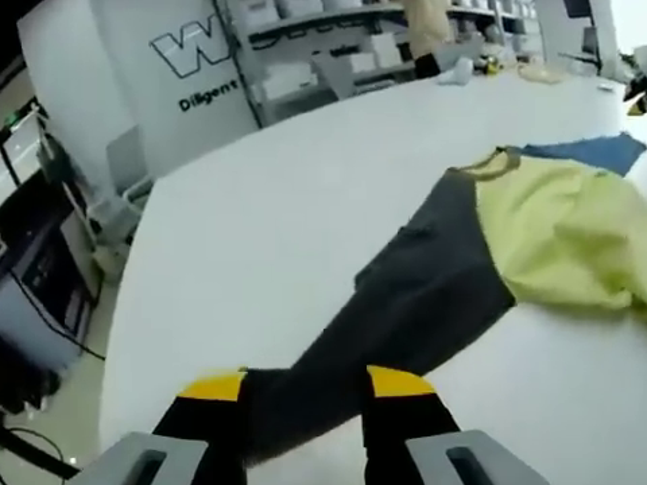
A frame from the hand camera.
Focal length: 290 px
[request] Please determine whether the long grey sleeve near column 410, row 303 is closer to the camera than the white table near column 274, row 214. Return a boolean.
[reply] True
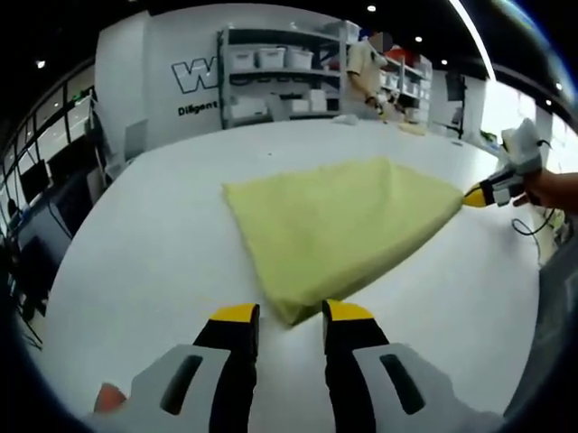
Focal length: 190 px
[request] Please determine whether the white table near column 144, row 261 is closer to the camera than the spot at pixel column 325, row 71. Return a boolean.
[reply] True
